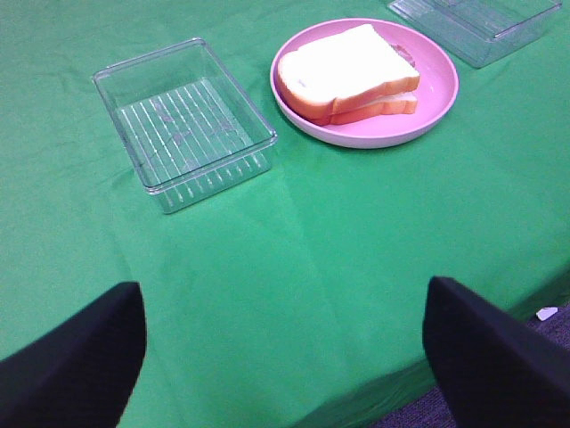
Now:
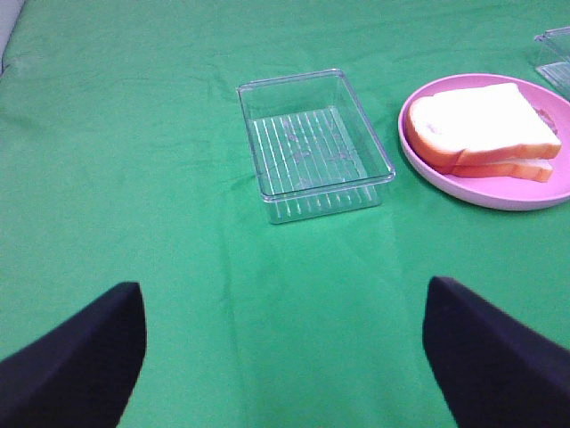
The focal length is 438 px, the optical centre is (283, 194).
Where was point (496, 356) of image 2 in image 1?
on the gripper
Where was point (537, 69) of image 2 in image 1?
[388, 6]
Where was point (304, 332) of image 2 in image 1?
[221, 314]
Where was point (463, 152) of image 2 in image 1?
[335, 101]
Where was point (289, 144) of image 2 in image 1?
[165, 126]
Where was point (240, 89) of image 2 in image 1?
[96, 78]
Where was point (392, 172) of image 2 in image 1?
[273, 135]
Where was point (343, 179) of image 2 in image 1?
[229, 151]
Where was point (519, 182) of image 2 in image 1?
[391, 118]
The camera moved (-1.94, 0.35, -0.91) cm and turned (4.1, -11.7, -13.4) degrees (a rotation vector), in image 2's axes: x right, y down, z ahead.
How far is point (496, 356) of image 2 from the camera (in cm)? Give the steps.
In image 1: it moves with the camera, so can't triangulate
Depth ≈ 8.7 cm
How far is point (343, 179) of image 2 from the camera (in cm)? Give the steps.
In image 1: (229, 151)
Lens distortion: small
Without the rotation = (229, 151) rotated by (-4.1, 11.7, 13.4) degrees = (326, 182)
Disparity in x = 326 - 343 = -17 px
Pixels from centre = 326 - 283 = 43 px
Depth = (focal length · move right - pixels from centre · move ahead) / disparity = (438 · (-1.94) - 43 · (-0.91)) / (-17) = (-849.72 - (-39.13)) / (-17) = -810.59 / (-17) = 47.7 cm
